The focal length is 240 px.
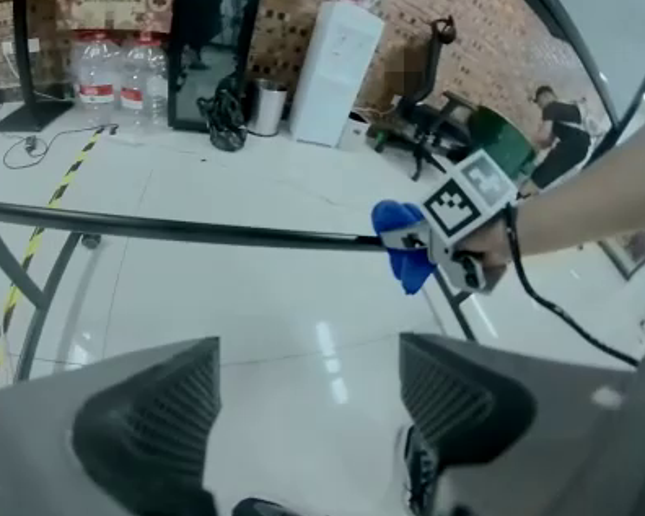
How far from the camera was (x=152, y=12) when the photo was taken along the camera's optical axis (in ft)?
1.887

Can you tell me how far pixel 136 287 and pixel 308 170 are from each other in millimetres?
948

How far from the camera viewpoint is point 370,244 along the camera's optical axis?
0.398 meters

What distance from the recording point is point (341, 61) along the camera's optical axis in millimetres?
1039

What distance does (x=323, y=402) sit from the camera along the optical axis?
1.901ft

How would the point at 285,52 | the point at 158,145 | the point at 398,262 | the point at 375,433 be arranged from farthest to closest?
1. the point at 285,52
2. the point at 158,145
3. the point at 375,433
4. the point at 398,262

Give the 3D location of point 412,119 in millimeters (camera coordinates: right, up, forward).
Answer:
(622, 904, 1453)

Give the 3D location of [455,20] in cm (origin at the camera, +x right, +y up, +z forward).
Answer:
(103.8, 169.3, 121.6)

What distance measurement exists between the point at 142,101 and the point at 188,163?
39.0 centimetres

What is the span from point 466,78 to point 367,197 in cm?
163.4

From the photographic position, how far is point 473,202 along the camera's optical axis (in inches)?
9.18

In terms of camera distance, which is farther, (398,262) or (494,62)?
(494,62)

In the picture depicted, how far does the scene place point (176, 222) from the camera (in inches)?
12.06

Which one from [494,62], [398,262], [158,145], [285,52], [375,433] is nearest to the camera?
[398,262]

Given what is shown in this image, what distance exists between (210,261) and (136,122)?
911mm

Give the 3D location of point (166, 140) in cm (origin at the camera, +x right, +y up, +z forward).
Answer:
(-74.9, 55.2, 96.8)

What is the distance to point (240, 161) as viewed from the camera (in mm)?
1056

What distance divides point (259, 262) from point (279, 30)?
1379 millimetres

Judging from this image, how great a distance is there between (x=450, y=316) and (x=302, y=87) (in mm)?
1374

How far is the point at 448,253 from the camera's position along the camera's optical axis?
11.22 inches

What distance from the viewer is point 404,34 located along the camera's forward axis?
126.2 centimetres

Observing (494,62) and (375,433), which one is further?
(494,62)

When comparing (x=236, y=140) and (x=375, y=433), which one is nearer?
(x=375, y=433)
